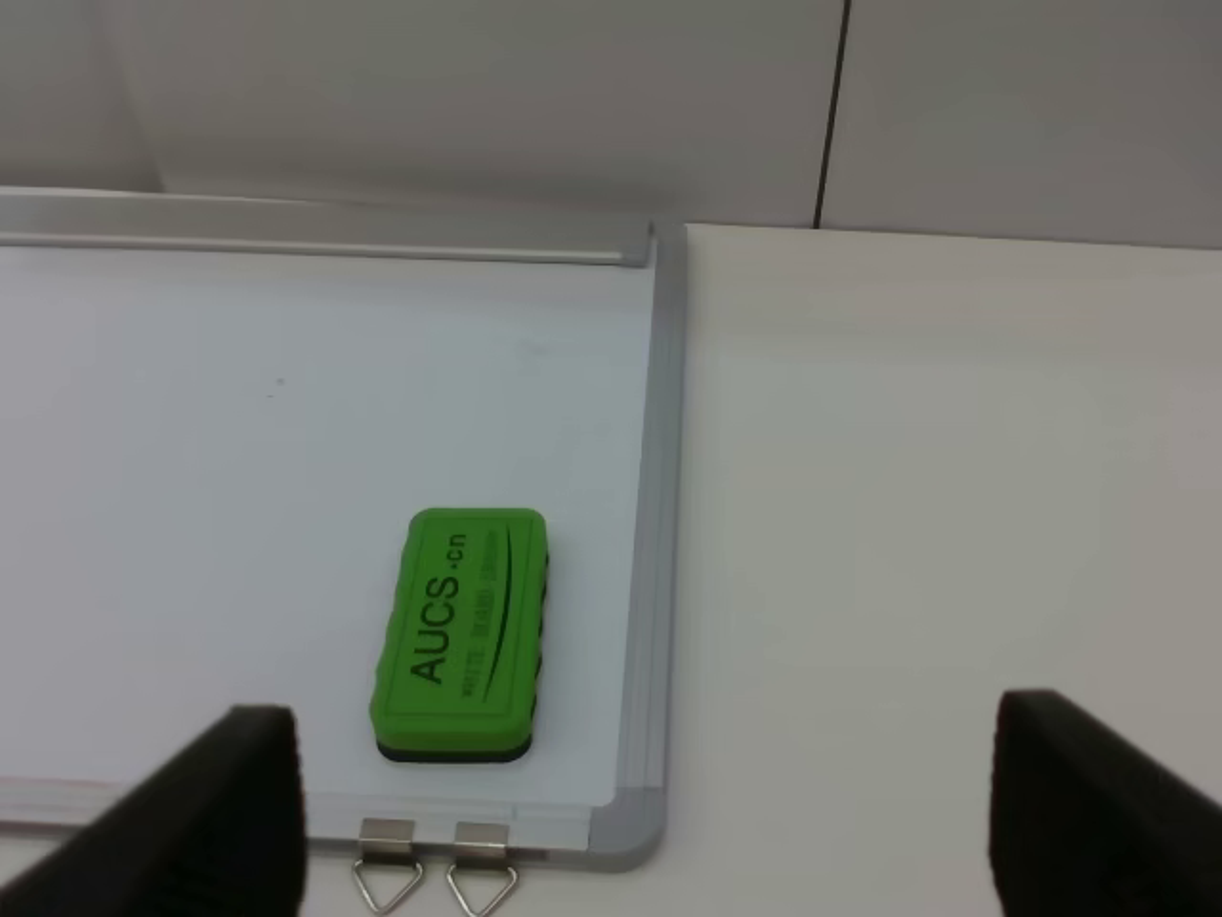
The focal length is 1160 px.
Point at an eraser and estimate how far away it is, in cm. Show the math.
Pixel: (461, 633)
Edge pixels: (389, 630), (541, 640)
Size in pixels = √((541 - 389)² + (640 - 630)²) = 152 px
True size ≈ 5.9 cm
Distance from the camera = focal length · true size / size in pixels = 1160 · 5.9 / 152 = 45.0 cm
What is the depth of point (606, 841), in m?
0.399
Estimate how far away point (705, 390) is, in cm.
56.0
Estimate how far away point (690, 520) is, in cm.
50.6
